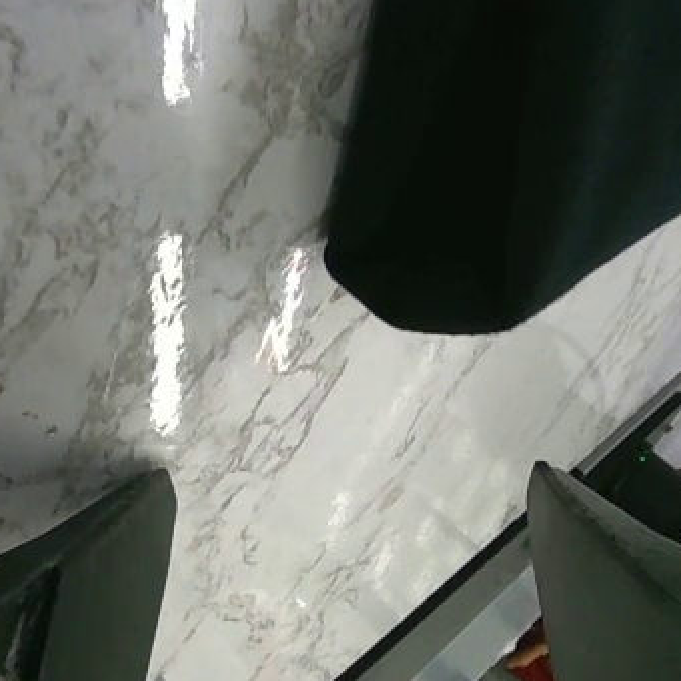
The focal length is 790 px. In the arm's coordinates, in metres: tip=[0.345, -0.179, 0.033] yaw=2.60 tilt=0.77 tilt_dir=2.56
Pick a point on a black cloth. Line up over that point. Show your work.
Black cloth: pixel (483, 99)
Going straight down, the gripper lands at: (254, 400)
Error right in the image ≈ 0.039 m
Error up in the image ≈ 0.061 m
Image right, in the arm's axes = (cos(yaw), sin(yaw)) = (cos(2.60), sin(2.60)) = (-0.857, 0.516)
Image up, in the arm's axes = (-sin(yaw), cos(yaw)) = (-0.516, -0.857)
Move = error right × image right + error up × image up = 0.039 × (-0.857, 0.516) + 0.061 × (-0.516, -0.857) = (-0.065, -0.032) m
Goal = tip + move = (0.345, -0.179) + (-0.065, -0.032) = (0.280, -0.211) m
Distance to move = √((-0.065)² + (-0.032)²) = 0.072 m
Lined up before moving (within 0.02 m)? 0.072 ≥ 0.02, so no
